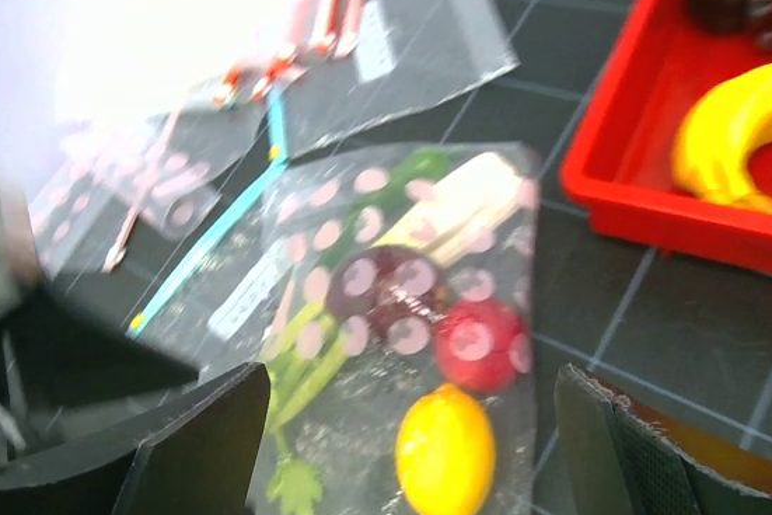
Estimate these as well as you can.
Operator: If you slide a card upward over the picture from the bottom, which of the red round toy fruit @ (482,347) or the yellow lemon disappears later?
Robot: The red round toy fruit
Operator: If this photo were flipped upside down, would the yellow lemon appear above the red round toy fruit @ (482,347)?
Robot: Yes
